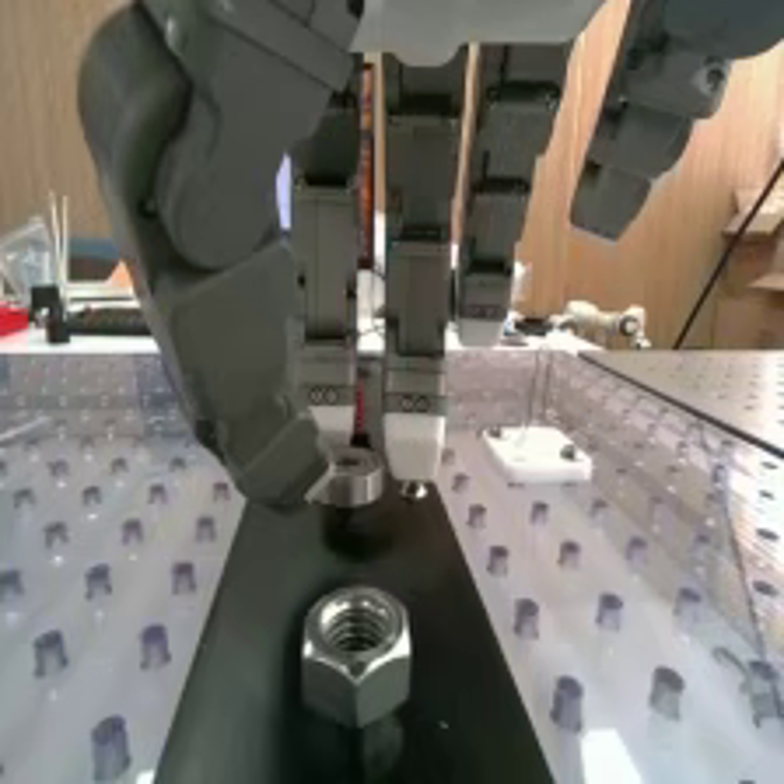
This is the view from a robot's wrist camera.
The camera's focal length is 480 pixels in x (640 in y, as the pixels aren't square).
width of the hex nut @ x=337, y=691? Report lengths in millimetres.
17 mm

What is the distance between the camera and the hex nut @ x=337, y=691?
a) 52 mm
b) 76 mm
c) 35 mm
b

